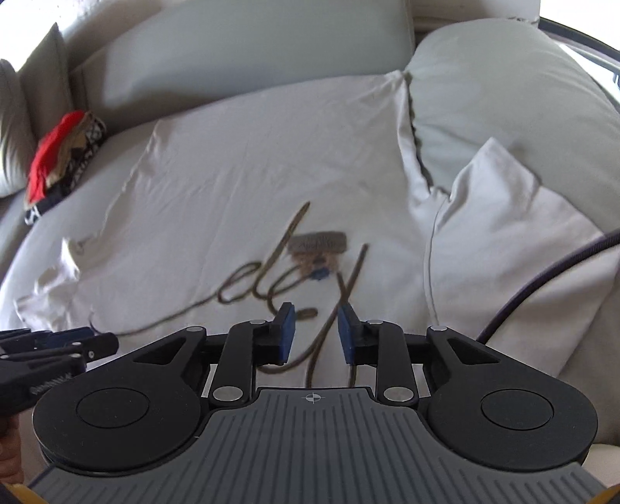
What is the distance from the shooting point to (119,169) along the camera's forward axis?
1.286ft

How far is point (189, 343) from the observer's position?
0.08m

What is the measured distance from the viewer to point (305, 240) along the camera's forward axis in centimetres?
23.2

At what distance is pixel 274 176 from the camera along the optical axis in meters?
0.29

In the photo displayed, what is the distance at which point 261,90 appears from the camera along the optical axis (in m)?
0.46

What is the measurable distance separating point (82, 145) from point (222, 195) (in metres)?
0.56

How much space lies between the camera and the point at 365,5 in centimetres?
34.0

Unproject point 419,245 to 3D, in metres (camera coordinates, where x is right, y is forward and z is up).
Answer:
(0.076, 0.207, 0.005)

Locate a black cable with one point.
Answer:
[546, 275]

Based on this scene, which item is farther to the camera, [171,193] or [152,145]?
[152,145]

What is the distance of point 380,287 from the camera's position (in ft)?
0.64

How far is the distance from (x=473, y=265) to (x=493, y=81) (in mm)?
232

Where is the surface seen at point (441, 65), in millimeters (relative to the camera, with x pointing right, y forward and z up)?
(169, 308, 253)

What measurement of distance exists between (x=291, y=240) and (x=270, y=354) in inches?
6.07

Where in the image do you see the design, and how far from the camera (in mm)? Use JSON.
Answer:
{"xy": [305, 268], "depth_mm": 217}

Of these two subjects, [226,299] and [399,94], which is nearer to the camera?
[226,299]

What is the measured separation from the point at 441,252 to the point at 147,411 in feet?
0.63

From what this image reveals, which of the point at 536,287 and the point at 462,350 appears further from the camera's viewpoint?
the point at 536,287

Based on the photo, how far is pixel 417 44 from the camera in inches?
14.91
